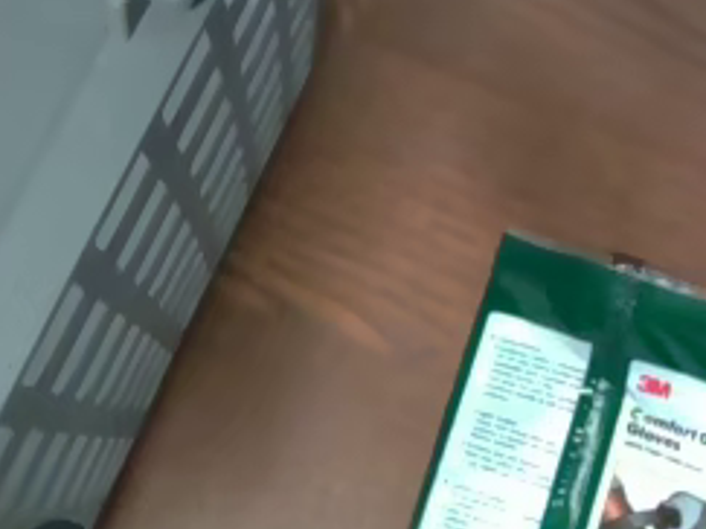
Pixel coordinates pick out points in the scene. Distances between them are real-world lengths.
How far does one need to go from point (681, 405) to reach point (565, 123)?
0.493ft

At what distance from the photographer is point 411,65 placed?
47.8 centimetres

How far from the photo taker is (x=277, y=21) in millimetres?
327

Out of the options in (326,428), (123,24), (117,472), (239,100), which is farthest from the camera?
(326,428)

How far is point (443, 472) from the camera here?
1.393 ft

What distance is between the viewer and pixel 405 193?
462 millimetres

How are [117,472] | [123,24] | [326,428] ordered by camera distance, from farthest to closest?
1. [326,428]
2. [117,472]
3. [123,24]

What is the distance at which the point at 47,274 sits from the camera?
18.5cm

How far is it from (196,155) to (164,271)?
4.6 centimetres

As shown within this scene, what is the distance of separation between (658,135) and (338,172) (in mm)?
162

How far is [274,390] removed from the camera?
1.452 ft

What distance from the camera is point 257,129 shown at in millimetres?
369

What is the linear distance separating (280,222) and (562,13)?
0.182 meters

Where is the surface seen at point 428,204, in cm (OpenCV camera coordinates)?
(3.8, -2.9, 46.0)

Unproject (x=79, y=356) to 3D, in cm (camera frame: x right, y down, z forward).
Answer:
(-7.1, 2.4, 26.1)

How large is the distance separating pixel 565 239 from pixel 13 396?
318 millimetres

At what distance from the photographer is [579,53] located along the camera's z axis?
47.5 centimetres

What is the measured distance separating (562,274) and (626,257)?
0.110 feet

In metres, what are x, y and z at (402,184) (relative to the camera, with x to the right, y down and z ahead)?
(0.025, -0.039, 0.463)

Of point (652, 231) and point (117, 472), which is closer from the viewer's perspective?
point (117, 472)

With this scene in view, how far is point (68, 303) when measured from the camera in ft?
0.635

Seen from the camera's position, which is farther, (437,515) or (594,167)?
(594,167)
